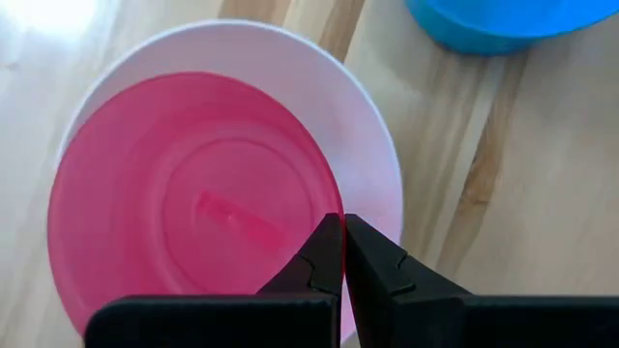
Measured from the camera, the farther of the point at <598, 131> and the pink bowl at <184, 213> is the point at <598, 131>.
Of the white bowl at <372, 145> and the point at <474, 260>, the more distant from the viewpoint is the point at <474, 260>.
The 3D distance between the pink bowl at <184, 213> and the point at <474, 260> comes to 15.6 centimeters.
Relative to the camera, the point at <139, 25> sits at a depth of 20.4 centimeters.
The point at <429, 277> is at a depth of 6.3 centimeters.
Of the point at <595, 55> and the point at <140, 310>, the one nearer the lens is the point at <140, 310>.
